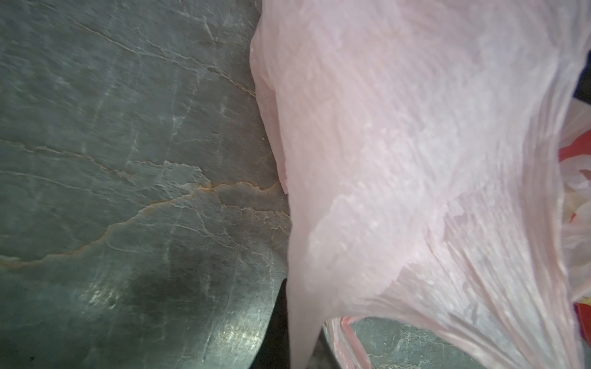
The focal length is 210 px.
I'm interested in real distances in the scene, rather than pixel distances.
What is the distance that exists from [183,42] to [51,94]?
0.07 metres

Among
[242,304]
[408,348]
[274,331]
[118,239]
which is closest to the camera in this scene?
[274,331]

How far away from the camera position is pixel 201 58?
0.425 feet

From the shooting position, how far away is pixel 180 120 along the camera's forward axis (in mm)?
121

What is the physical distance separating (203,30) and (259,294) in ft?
0.53

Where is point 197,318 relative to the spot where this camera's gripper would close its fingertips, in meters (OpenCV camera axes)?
(-0.053, 0.022, 0.019)

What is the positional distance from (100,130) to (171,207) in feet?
0.16

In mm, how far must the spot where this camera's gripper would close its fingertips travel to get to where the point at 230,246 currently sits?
50

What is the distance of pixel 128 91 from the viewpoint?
11.1cm

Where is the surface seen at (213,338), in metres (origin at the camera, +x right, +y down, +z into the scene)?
(-0.046, 0.085, 0.115)

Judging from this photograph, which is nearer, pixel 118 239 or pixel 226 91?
pixel 118 239

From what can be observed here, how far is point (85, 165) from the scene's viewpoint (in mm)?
100

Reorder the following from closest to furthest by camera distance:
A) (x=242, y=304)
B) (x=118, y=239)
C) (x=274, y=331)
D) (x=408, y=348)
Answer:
(x=274, y=331) → (x=118, y=239) → (x=242, y=304) → (x=408, y=348)

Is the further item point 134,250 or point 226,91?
point 226,91

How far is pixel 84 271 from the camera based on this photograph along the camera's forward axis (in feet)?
0.32

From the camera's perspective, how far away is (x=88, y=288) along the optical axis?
3.78 inches

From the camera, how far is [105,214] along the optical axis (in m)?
0.10

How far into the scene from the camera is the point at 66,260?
3.70 inches

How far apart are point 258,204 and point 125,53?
0.11m

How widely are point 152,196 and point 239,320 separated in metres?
0.08

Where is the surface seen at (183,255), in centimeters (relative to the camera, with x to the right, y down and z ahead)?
(-6.1, 4.1, 11.4)

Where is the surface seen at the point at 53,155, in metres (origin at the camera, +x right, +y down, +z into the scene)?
(-0.112, -0.009, 0.096)

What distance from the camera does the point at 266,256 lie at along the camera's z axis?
0.436 ft

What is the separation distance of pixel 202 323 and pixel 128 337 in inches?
1.29

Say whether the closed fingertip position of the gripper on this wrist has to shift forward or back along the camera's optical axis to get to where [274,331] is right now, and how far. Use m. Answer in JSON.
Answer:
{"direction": "back", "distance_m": 0.022}

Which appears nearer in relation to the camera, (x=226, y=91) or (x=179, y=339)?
(x=179, y=339)

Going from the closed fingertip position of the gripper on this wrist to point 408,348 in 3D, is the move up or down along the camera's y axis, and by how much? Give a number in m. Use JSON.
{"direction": "down", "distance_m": 0.085}
